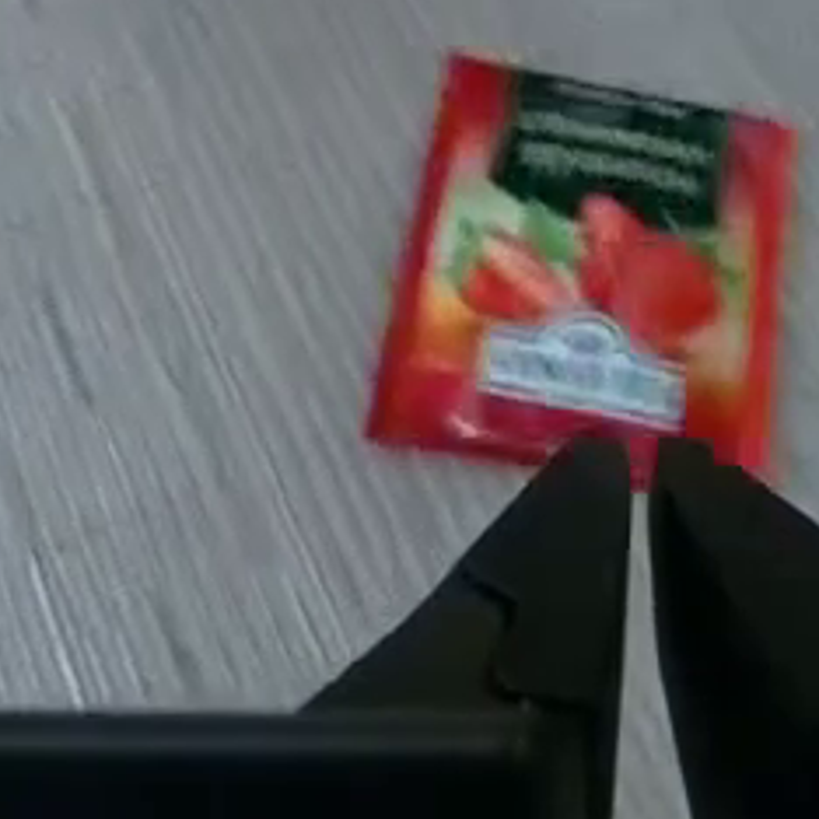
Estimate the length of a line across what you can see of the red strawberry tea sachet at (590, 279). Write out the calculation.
Physical size ~ 6.3 cm
Opposite edges: (407, 246), (776, 313)
Size in pixels = sqrt((776 - 407)**2 + (313 - 246)**2) = 375 px
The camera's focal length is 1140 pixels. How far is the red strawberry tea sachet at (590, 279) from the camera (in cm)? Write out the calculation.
Depth = focal length * physical size / size in pixels = 1140 * 6.3 / 375 = 19.2 cm
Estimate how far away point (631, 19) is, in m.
0.222
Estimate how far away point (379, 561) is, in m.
0.171
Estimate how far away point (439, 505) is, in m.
0.175
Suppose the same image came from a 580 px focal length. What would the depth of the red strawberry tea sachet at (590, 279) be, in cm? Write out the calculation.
Depth = focal length * physical size / size in pixels = 580 * 6.3 / 375 = 9.7 cm
